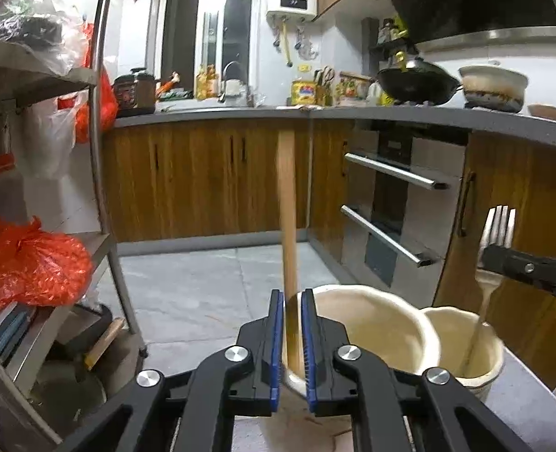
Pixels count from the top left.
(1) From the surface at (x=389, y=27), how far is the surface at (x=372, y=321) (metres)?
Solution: 1.755
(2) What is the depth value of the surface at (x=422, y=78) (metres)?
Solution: 0.853
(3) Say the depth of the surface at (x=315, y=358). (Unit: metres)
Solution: 0.079
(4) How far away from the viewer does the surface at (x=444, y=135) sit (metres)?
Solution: 0.581
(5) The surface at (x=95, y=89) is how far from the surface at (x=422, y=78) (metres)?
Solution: 1.060
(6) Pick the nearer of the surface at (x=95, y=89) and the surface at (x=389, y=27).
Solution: surface at (x=95, y=89)
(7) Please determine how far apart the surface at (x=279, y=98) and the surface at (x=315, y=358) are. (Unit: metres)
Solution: 2.036
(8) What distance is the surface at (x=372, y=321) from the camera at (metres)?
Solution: 0.148
